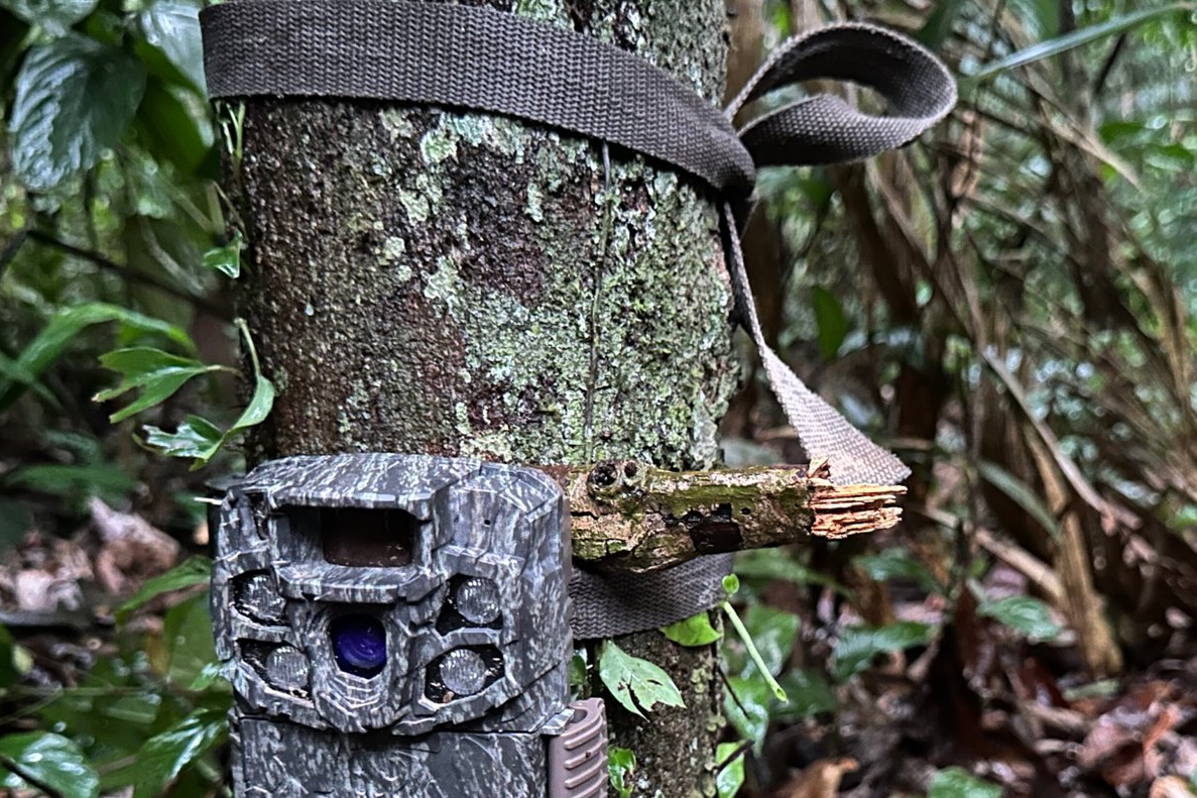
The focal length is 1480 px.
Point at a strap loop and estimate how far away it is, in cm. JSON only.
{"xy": [606, 113], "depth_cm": 41.5}
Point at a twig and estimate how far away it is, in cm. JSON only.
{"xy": [711, 510], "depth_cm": 39.6}
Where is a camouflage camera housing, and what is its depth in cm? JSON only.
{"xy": [406, 680], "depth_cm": 38.2}
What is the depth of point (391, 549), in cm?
38.7
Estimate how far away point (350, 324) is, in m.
0.420
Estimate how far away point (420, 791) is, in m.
0.390
